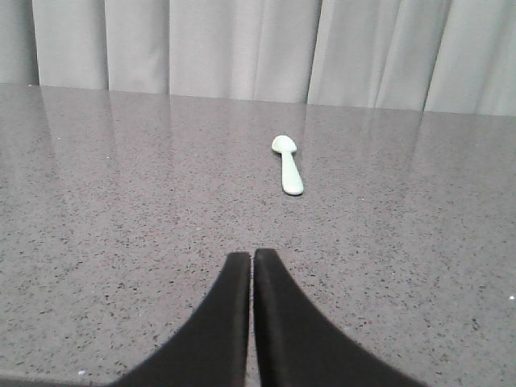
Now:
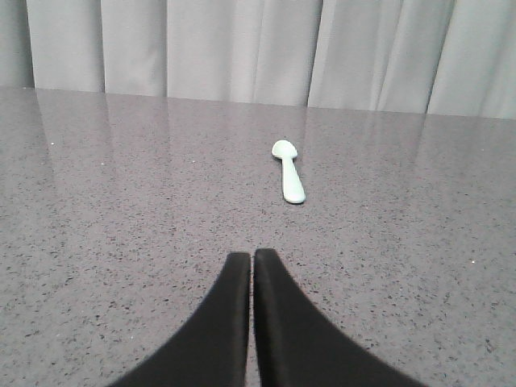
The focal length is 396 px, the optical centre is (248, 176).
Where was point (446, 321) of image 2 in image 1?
[435, 302]
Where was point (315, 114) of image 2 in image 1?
[314, 110]
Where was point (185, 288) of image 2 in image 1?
[189, 271]
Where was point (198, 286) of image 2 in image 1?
[201, 270]
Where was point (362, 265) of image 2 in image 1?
[357, 252]
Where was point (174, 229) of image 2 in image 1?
[178, 218]
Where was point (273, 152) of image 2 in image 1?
[273, 147]
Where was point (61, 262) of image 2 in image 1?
[71, 247]
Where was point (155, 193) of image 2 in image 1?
[159, 185]
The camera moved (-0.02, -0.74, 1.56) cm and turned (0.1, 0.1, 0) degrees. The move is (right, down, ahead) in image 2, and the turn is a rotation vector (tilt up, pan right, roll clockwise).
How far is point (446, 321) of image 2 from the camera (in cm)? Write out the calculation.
Match in image 1: (435, 302)
Lens distortion: small
Corrected for the turn = (435, 302) rotated by (-0.1, -0.1, 0) degrees = (434, 303)
Disparity in y = 303 - 321 = -18 px
Pixels from centre = 303 - 176 = 127 px
Depth = (focal length * move down - pixels from centre * move ahead) / disparity = (396 * (-0.74) - 127 * 1.56) / (-18) = (-293.04 - 198.12) / (-18) = -491.16 / (-18) = 27.3 cm
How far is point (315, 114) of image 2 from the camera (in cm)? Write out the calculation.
Match in image 1: (314, 110)
Lens distortion: small
Corrected for the turn = (314, 110) rotated by (-0.1, -0.1, 0) degrees = (313, 111)
Disparity in y = 111 - 114 = -3 px, too small to triangulate
Estimated depth ≈ 72.2 cm
